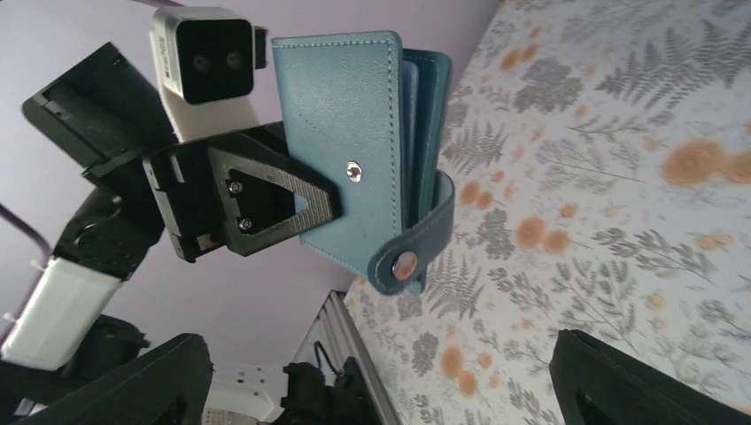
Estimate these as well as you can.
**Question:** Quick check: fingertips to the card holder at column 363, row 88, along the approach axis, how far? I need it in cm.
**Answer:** 7.0

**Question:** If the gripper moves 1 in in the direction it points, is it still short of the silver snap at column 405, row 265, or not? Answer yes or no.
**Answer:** yes

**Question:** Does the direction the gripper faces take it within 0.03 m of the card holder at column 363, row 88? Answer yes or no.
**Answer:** no

